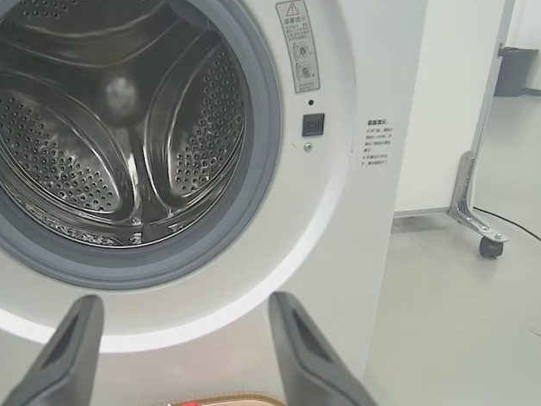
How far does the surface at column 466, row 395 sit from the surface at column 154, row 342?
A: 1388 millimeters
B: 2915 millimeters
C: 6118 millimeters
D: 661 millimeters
D

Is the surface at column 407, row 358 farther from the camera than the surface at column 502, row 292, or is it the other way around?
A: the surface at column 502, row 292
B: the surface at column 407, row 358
A

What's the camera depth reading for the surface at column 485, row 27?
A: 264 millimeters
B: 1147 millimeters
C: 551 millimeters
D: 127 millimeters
B

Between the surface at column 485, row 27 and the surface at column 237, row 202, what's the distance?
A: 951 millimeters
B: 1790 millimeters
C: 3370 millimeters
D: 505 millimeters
A

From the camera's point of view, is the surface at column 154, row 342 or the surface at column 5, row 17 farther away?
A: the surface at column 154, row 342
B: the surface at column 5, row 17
A

